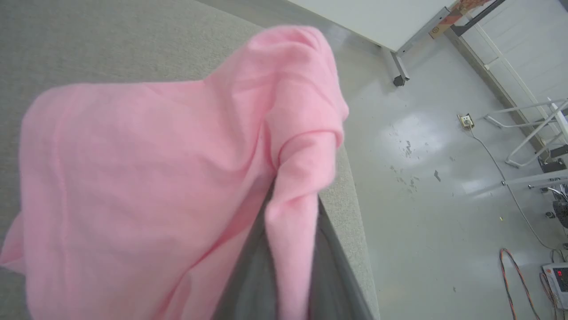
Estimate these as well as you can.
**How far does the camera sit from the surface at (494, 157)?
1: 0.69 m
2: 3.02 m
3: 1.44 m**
3

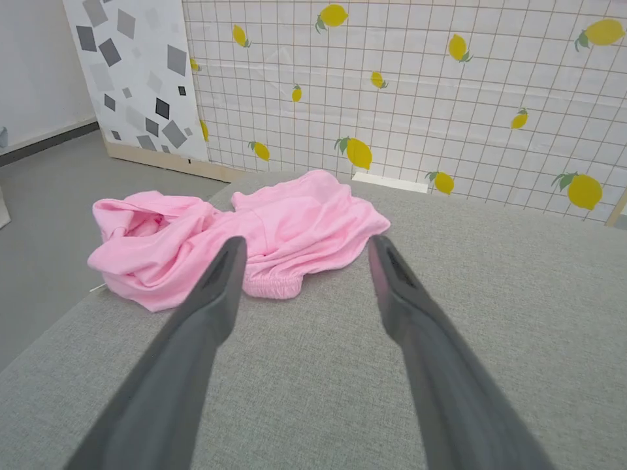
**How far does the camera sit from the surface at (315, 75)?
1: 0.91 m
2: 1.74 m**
1

